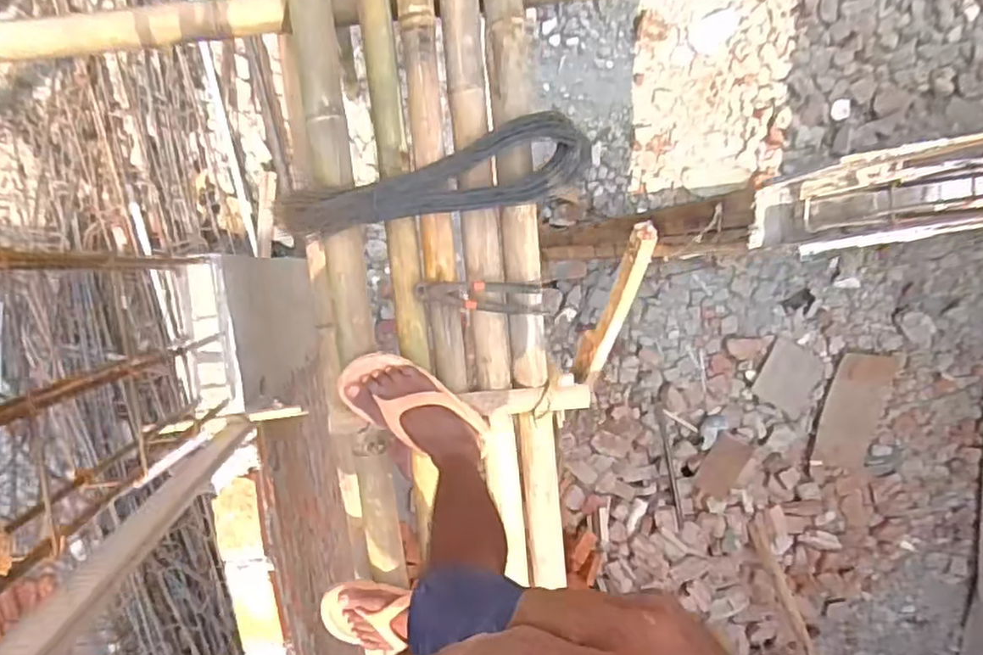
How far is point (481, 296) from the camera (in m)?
1.022
